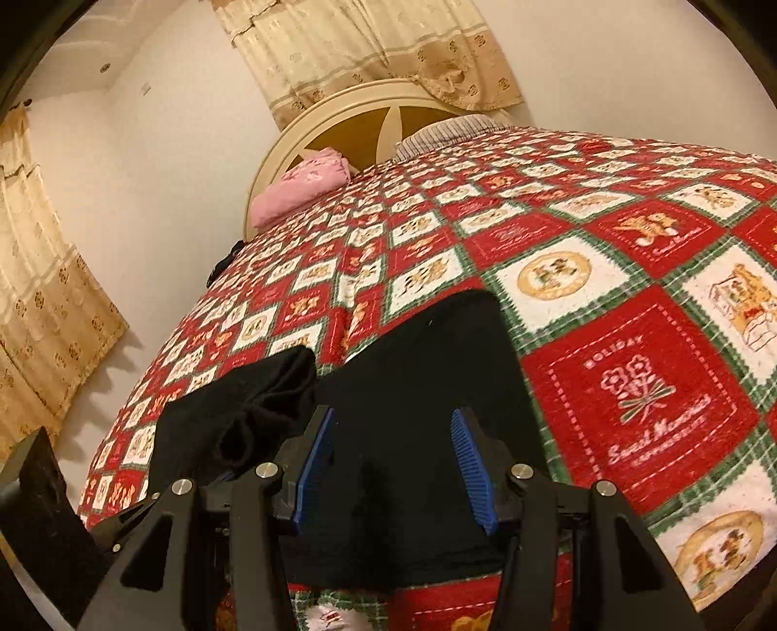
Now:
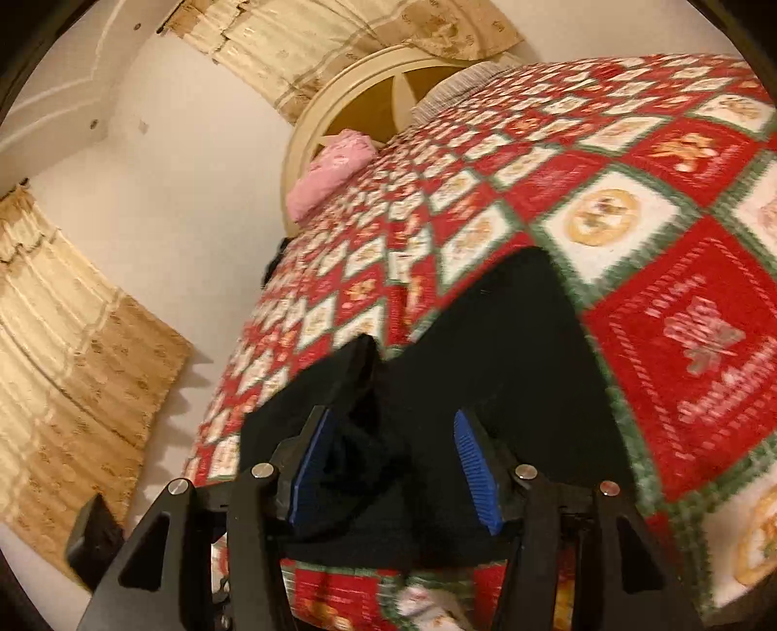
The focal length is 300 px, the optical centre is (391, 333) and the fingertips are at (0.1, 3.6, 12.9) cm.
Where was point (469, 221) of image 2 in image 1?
[425, 259]
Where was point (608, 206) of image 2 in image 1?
[563, 266]
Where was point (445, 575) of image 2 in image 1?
[357, 595]
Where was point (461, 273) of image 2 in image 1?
[407, 306]
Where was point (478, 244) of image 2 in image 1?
[430, 283]
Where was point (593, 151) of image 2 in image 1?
[559, 216]
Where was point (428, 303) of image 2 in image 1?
[368, 329]
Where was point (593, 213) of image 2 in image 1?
[548, 271]
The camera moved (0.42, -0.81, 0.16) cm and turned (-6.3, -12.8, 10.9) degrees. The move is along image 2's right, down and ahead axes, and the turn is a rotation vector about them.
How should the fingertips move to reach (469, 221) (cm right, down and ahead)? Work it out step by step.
Match in image 1: (425, 259)
Lens distortion: too large to triangulate
Depth by eye ≈ 29.3 cm
Right of the camera ≈ 8.2 cm
Down from the camera ≈ -11.9 cm
From the fingertips = (right, down, depth) - fingertips = (8.2, -11.9, 29.3) - (0.1, 3.6, 12.9) = (8.1, -15.5, 16.4) cm
Between the fingers? no
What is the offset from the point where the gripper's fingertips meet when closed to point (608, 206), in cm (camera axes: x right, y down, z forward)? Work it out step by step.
Match in image 1: (563, 266)
Lens distortion: too large to triangulate
Depth by eye ≈ 13.4 cm
Right of the camera ≈ 13.1 cm
Down from the camera ≈ -7.7 cm
From the fingertips = (right, down, depth) - fingertips = (13.1, -7.7, 13.4) - (0.1, 3.6, 12.9) = (13.0, -11.3, 0.5) cm
Between the fingers? no
